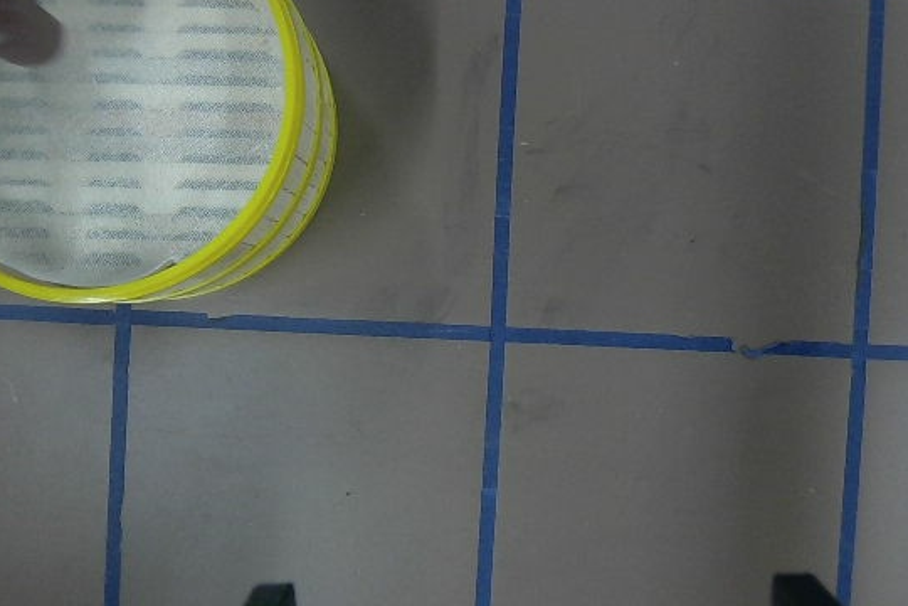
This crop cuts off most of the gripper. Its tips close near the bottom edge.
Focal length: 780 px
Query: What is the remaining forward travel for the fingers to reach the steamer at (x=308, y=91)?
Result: 0.251 m
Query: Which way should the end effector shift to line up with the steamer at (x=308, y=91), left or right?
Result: left
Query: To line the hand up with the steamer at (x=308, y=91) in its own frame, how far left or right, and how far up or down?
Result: 0.096 m left; 0.147 m up
